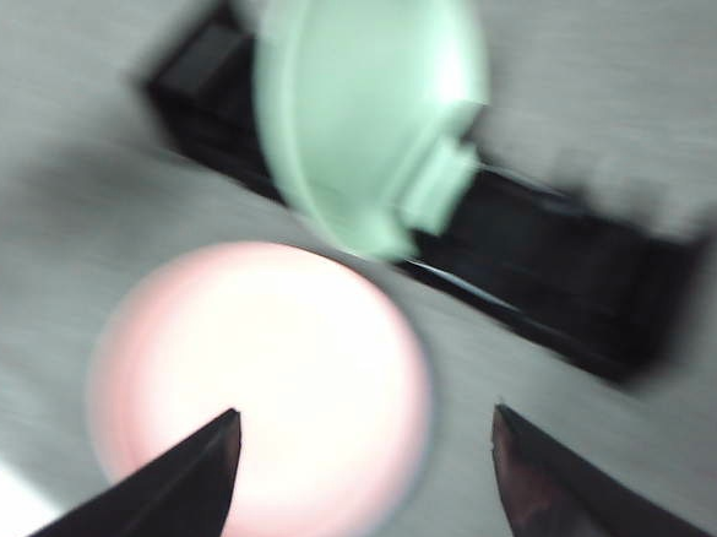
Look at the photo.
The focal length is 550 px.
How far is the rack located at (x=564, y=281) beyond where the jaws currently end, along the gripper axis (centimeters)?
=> 26 centimeters more.
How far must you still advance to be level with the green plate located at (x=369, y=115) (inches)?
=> Approximately 11 inches.
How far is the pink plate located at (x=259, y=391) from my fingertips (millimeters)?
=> 275 millimeters.
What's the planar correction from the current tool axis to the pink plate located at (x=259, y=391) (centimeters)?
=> The gripper should go 7 centimeters left and 13 centimeters down.
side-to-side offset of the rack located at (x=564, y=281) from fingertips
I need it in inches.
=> 5 inches right, roughly.
